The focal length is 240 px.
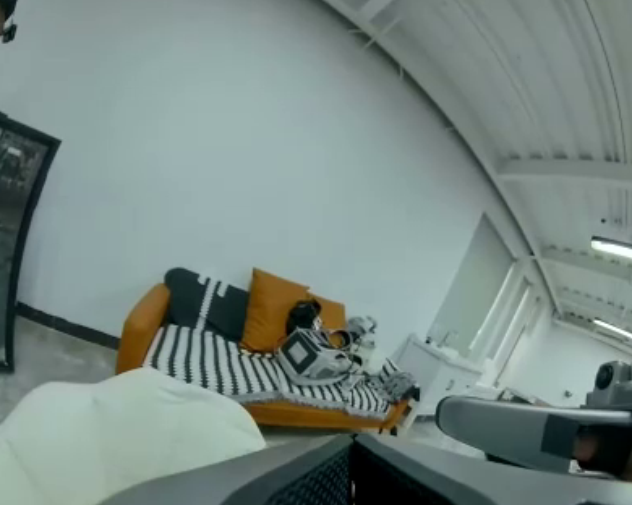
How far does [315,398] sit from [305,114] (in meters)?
1.761

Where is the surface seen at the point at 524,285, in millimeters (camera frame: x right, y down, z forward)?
(3698, 419, 3446)

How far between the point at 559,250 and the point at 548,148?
208.0 centimetres

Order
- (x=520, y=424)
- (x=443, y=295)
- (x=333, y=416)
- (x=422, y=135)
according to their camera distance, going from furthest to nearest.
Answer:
(x=443, y=295) → (x=422, y=135) → (x=333, y=416) → (x=520, y=424)

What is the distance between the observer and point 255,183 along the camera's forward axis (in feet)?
5.127

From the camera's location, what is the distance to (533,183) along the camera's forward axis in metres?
2.145

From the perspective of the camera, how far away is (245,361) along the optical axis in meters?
1.167

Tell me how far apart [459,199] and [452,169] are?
319 mm

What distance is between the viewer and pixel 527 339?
3761mm

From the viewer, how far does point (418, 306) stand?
2233 mm

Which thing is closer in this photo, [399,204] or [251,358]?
[251,358]

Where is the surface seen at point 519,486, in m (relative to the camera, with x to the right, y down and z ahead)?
(0.063, 0.071, 0.038)

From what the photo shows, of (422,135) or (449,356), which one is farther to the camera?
(422,135)

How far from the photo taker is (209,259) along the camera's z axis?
1.498 m

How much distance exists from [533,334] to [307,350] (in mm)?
5476

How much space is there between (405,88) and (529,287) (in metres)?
4.073

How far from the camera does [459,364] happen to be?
187.2 centimetres

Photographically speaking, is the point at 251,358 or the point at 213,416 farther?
the point at 251,358

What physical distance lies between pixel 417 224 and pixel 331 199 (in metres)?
0.853

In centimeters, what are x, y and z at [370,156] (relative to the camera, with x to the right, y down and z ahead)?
(39.2, -74.3, 184.0)

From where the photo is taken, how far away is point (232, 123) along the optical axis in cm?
146.8

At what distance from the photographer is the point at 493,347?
3.301m

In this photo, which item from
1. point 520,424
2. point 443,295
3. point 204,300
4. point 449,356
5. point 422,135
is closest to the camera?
point 520,424
